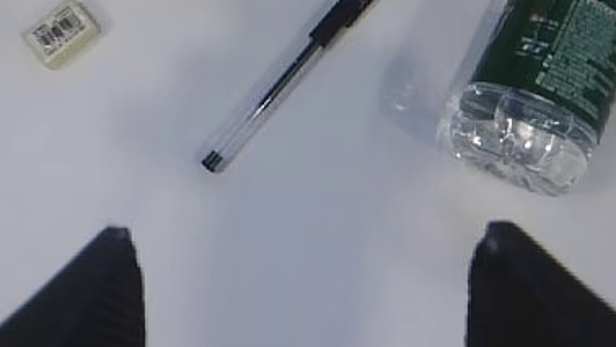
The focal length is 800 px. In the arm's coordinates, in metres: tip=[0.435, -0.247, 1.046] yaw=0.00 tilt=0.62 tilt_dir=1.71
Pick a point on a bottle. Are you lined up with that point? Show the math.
Bottle: pixel (566, 31)
Where the gripper would land if it went straight down: (343, 233)
Offset right in the image ≈ 0.096 m
Offset up in the image ≈ 0.082 m
Image right, in the arm's axes = (cos(yaw), sin(yaw)) = (cos(0.00), sin(0.00)) = (1.000, 0.000)
Image up, in the arm's axes = (-sin(yaw), cos(yaw)) = (0.000, 1.000)
Move = offset right × image right + offset up × image up = 0.096 × (1.000, 0.000) + 0.082 × (0.000, 1.000) = (0.096, 0.082) m
Goal = tip + move = (0.435, -0.247) + (0.096, 0.082) = (0.531, -0.165) m
Distance to move = √(0.096² + 0.082²) = 0.126 m
Lined up (within 0.02 m)? 0.126 ≥ 0.02, so no
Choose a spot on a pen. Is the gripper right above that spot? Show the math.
Pen: pixel (305, 54)
Where the gripper would land if it went straight down: (343, 233)
Offset right in the image ≈ -0.017 m
Offset up in the image ≈ 0.087 m
Image right, in the arm's axes = (cos(yaw), sin(yaw)) = (cos(0.00), sin(0.00)) = (1.000, 0.000)
Image up, in the arm's axes = (-sin(yaw), cos(yaw)) = (0.000, 1.000)
Move = offset right × image right + offset up × image up = -0.017 × (1.000, 0.000) + 0.087 × (0.000, 1.000) = (-0.017, 0.087) m
Goal = tip + move = (0.435, -0.247) + (-0.017, 0.087) = (0.418, -0.160) m
Distance to move = √((-0.017)² + 0.087²) = 0.089 m
Lined up (within 0.02 m)? 0.089 ≥ 0.02, so no
